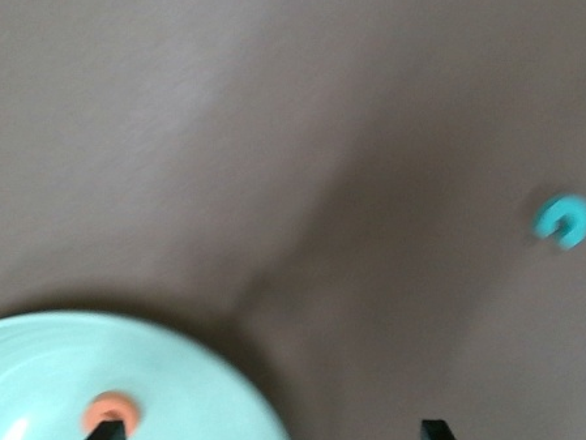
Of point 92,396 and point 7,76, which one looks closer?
point 7,76

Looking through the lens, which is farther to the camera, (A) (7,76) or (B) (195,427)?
(B) (195,427)

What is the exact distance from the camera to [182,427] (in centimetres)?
24.3

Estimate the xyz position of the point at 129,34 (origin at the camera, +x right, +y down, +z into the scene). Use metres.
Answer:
(-0.067, -0.076, 0.212)

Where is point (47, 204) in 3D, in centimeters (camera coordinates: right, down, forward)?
(-10.8, -0.7, 22.5)

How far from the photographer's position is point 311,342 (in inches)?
9.68

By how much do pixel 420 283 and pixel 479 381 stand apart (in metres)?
0.065

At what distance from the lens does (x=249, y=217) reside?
23.1 centimetres

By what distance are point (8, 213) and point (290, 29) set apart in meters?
0.147

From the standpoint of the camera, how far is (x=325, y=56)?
21.8cm

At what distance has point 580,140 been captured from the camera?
231 millimetres

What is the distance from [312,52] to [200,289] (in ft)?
0.384

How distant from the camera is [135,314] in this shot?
0.238m

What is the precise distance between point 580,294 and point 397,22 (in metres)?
0.161

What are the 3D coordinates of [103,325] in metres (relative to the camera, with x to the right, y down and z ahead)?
(-0.080, 0.045, 0.214)

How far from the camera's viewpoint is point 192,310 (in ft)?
0.783

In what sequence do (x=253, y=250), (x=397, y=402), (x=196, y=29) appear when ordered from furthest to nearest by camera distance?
(x=397, y=402) > (x=253, y=250) > (x=196, y=29)

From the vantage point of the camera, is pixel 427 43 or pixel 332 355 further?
pixel 332 355

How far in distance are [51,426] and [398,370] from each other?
0.172m

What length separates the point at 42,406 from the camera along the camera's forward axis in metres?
0.239

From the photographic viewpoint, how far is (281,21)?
21.4cm

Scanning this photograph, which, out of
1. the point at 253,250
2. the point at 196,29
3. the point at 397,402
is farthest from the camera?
the point at 397,402

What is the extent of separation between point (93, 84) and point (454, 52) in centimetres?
15.5
